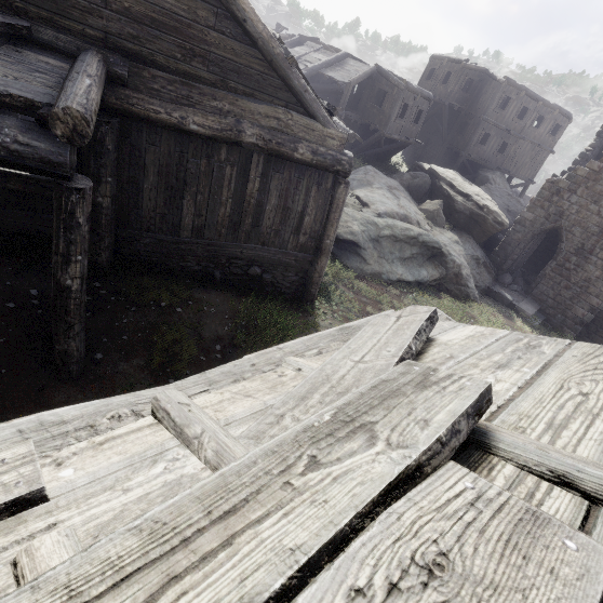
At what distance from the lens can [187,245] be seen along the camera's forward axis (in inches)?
297

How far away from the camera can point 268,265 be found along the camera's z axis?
8.51 metres

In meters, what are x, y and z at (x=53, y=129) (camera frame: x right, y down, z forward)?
(-2.80, -1.96, 4.01)

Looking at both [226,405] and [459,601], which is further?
[226,405]

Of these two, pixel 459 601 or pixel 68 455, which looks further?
pixel 68 455

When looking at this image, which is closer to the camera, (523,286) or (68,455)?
(68,455)

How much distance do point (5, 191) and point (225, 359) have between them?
15.7ft

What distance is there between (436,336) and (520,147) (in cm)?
3442

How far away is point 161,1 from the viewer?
523 centimetres

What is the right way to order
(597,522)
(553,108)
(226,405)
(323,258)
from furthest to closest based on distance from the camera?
(553,108), (323,258), (226,405), (597,522)

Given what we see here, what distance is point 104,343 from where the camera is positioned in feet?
21.3

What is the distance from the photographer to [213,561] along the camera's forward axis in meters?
0.86

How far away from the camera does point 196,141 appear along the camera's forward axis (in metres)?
6.49

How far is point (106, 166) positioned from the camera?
19.9 ft

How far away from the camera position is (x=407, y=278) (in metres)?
14.3

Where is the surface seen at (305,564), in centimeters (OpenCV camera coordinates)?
(1, 63, 84)

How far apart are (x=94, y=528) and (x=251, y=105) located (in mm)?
6808

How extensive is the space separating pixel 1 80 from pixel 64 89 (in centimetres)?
59

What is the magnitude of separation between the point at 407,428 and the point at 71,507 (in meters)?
1.22

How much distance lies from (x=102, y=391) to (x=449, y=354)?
5.80 meters

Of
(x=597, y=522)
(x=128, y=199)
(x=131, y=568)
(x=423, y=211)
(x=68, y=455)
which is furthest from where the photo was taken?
(x=423, y=211)

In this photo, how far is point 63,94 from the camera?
4.12 meters

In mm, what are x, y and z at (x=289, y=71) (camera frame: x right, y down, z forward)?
(-214, -4139, 6181)
